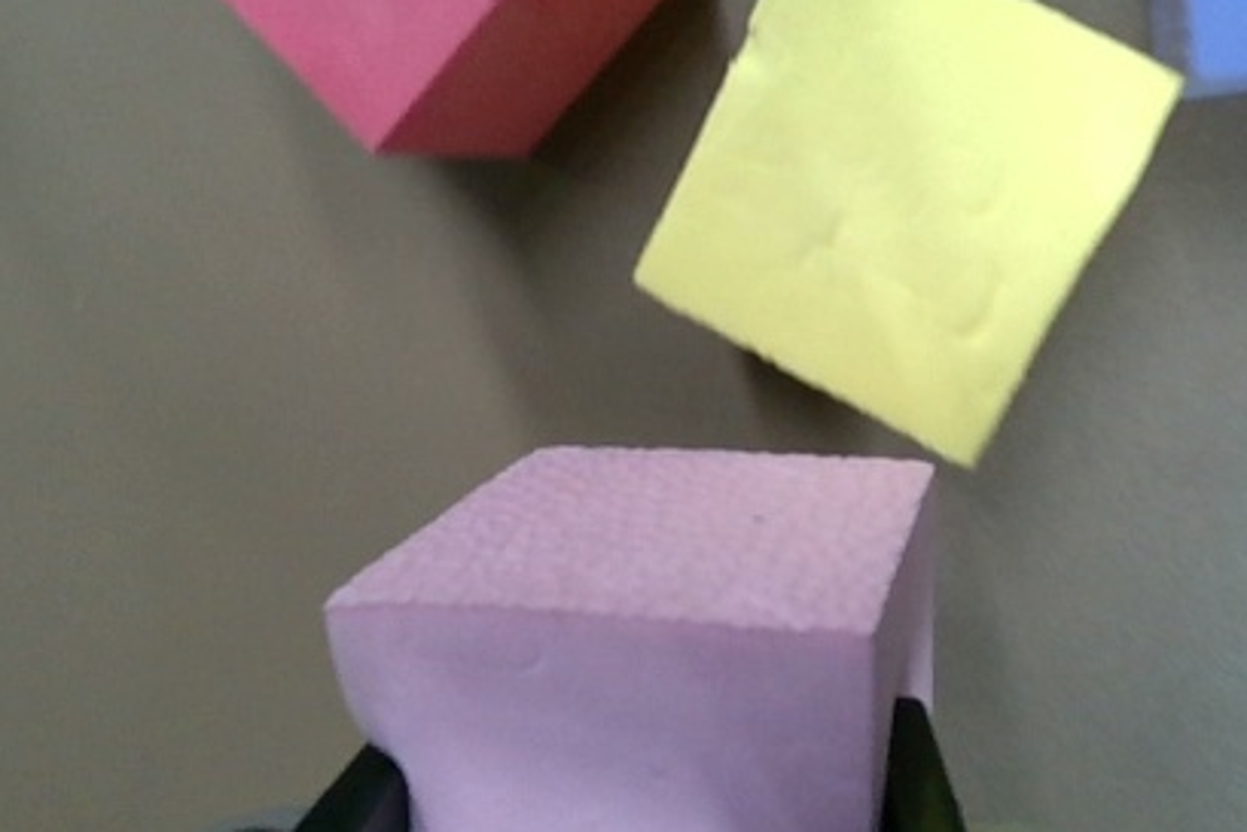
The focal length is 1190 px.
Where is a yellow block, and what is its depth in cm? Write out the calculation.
Location: (925, 147)
Edges: (720, 93), (1077, 272)
Size in pixels = sqrt((1077 - 720)^2 + (272 - 93)^2) = 399 px
True size: about 5.7 cm
Depth = focal length * true size / size in pixels = 1190 * 5.7 / 399 = 17.0 cm
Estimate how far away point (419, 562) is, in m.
0.133
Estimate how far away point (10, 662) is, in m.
0.304
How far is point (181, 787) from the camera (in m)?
0.296
